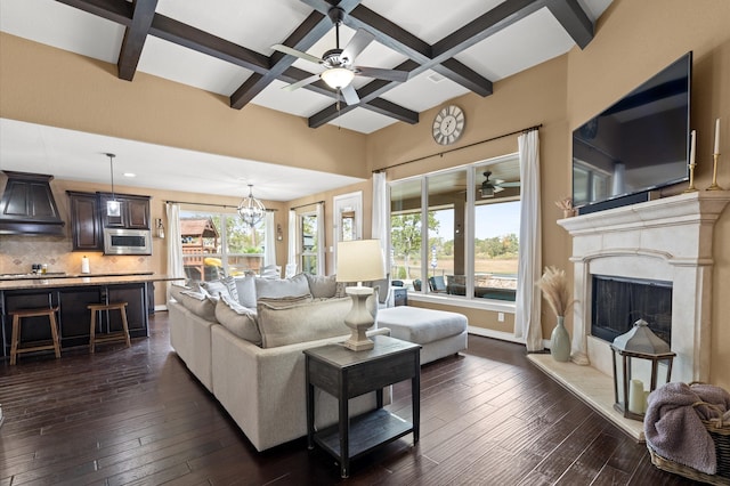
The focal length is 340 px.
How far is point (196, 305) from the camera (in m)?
3.091
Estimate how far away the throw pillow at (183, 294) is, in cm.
407.8
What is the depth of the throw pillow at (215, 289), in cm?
403.9
